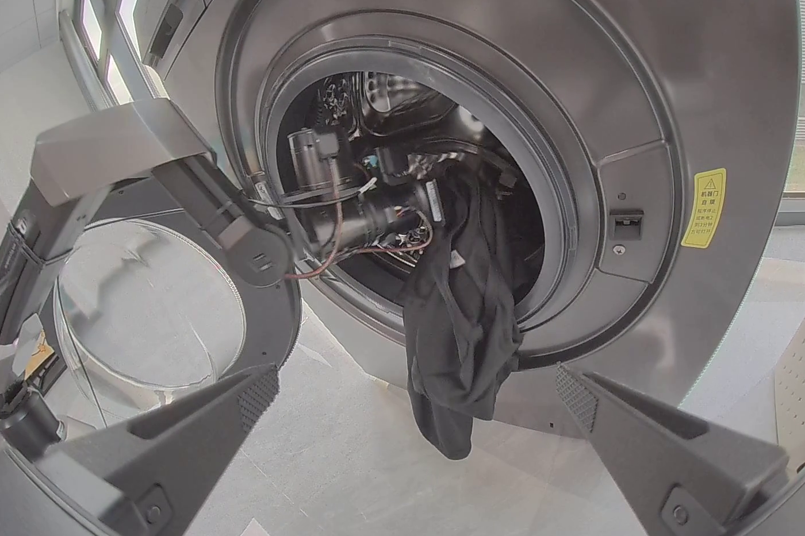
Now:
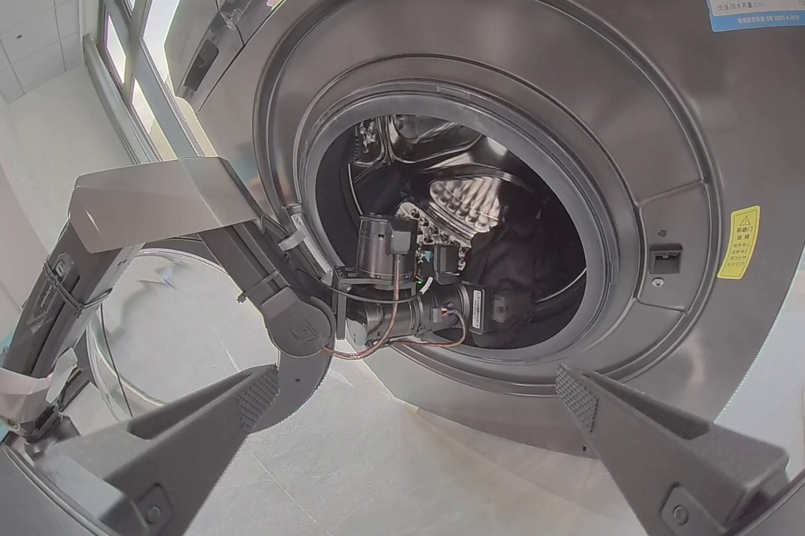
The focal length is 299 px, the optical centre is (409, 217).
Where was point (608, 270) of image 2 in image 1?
[566, 235]
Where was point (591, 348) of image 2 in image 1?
[553, 319]
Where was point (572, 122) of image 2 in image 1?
[528, 77]
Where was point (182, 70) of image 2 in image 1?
[148, 37]
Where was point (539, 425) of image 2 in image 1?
[505, 399]
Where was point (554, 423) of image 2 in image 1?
[519, 397]
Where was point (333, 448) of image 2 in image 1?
[305, 424]
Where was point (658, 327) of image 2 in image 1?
[621, 297]
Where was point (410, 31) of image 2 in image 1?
out of view
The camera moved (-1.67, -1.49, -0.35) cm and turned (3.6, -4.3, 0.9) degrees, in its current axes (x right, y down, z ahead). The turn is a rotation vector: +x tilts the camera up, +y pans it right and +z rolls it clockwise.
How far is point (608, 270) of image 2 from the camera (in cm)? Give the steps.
Match in image 1: (566, 235)
Lens distortion: too large to triangulate
Estimated depth ≈ 18.8 cm
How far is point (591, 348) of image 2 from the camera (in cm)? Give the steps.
Match in image 1: (553, 319)
Lens distortion: too large to triangulate
Estimated depth ≈ 24.1 cm
